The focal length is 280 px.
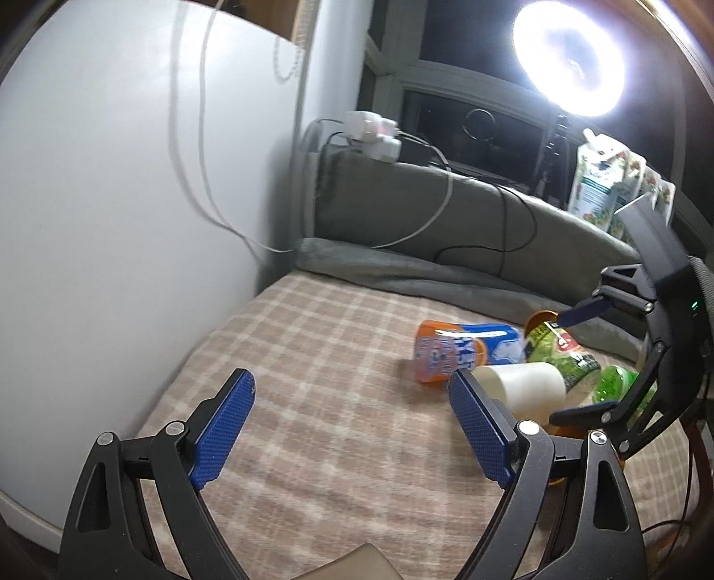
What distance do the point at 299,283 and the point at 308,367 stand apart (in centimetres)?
17.6

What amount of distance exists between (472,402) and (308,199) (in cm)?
43.5

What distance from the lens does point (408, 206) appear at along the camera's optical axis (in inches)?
16.35

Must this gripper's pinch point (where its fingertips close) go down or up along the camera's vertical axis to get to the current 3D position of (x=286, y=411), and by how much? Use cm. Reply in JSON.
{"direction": "down", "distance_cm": 6.8}

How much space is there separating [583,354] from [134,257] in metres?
0.47

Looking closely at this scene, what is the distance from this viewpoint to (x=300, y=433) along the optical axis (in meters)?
0.21

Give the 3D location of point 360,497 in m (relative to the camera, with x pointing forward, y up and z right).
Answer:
(0.168, -0.151, 0.006)

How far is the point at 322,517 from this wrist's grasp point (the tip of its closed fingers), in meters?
0.13

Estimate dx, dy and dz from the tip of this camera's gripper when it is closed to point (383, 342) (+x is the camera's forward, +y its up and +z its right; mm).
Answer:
(197, -20, 37)

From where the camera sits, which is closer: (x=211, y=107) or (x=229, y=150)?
(x=211, y=107)

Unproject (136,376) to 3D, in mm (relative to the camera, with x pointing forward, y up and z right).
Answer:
(224, -87, -238)

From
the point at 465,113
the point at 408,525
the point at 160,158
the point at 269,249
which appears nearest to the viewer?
the point at 408,525

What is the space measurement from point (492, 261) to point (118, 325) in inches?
20.26

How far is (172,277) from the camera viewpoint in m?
0.26

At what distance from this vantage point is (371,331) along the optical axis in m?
0.34

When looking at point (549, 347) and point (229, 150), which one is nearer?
point (549, 347)

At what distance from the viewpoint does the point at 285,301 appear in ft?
1.23

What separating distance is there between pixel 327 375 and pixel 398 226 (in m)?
0.27

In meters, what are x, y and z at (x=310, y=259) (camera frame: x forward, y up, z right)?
(0.432, 0.060, -0.067)

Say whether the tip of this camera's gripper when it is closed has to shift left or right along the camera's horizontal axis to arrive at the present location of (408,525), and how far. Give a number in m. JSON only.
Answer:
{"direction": "right", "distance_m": 0.042}

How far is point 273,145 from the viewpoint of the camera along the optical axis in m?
0.37

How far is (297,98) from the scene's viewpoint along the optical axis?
1.228 ft

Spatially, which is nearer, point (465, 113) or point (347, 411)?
point (347, 411)

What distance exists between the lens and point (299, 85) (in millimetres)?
359

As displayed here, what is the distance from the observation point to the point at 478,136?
92.4 cm

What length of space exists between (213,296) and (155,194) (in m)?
0.17

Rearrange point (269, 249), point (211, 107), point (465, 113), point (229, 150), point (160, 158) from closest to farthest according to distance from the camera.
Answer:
point (160, 158) < point (211, 107) < point (229, 150) < point (269, 249) < point (465, 113)
